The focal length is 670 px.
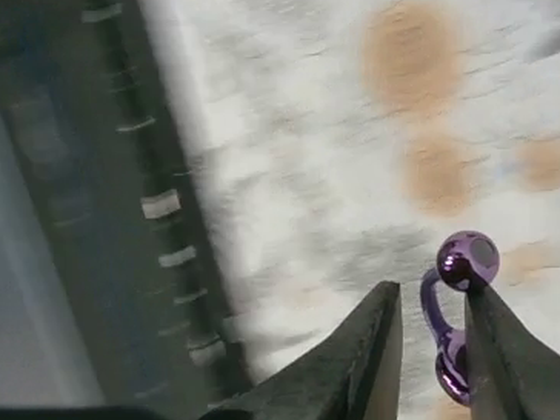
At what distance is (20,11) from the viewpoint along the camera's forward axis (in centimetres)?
33.8

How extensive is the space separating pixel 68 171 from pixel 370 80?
0.184m

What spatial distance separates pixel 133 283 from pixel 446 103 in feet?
0.666

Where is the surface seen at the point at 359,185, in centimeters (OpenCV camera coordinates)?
(3.0, -0.9, 24.9)

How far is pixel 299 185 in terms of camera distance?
268 mm

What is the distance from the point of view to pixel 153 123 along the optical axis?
1.017 ft

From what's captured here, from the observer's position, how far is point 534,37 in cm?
18.9

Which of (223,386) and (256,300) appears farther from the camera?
(223,386)

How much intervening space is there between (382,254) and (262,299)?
0.072 metres

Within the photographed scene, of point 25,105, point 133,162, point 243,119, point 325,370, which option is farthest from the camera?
point 25,105

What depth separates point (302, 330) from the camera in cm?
29.5

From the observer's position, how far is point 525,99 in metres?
0.197

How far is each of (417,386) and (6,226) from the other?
0.839ft

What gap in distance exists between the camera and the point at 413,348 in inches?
10.19

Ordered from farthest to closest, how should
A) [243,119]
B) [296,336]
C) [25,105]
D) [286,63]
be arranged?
[25,105] > [296,336] > [243,119] > [286,63]

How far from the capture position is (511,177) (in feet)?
0.684

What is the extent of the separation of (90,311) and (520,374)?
0.331 m

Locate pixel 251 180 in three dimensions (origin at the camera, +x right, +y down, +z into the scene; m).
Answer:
(-0.010, -0.012, 0.283)

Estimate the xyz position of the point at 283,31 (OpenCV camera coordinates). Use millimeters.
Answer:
(2, -65, 248)

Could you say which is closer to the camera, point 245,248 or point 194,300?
point 245,248

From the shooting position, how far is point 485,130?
0.686ft

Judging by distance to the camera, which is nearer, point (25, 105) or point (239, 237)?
point (239, 237)

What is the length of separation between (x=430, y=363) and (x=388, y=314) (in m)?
0.131
